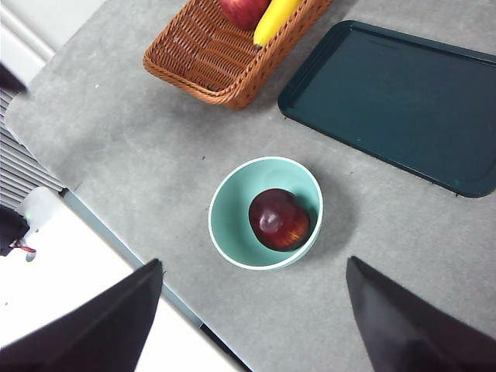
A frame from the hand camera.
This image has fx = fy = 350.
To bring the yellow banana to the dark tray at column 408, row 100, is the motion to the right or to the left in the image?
Right

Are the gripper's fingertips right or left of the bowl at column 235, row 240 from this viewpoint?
Right

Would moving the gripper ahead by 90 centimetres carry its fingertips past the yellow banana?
Yes

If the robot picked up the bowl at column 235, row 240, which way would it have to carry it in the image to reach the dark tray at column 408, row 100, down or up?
Up

